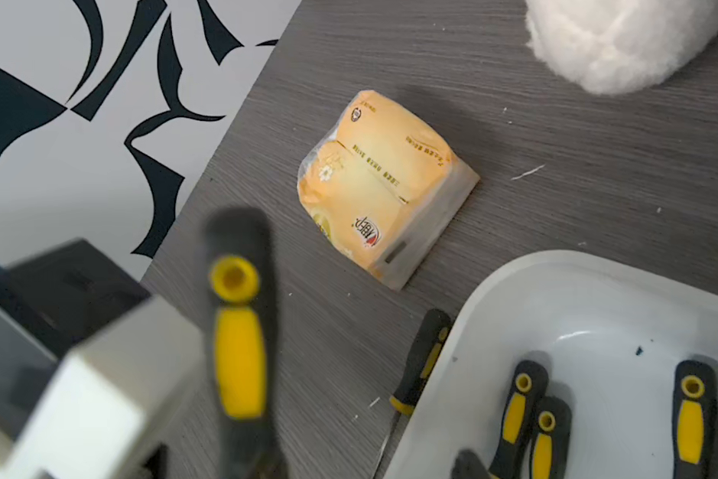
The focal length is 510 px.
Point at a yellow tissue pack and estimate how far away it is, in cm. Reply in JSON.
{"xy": [388, 184], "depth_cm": 36.3}
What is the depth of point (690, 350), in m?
0.230
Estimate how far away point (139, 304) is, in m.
0.124
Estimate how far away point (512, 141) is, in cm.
36.0
